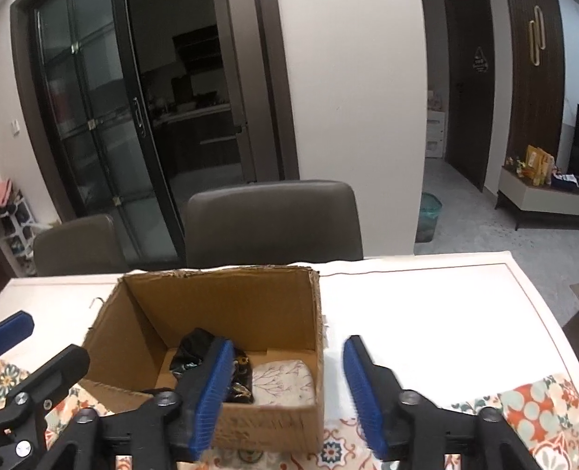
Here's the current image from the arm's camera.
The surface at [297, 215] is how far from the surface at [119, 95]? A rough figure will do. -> 129 cm
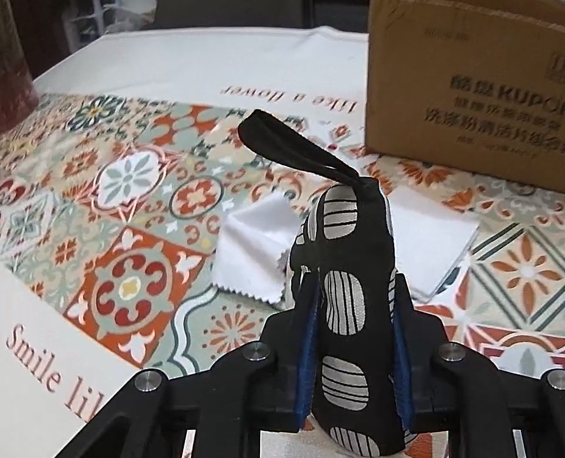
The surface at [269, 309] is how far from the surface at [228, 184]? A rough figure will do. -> 13 cm
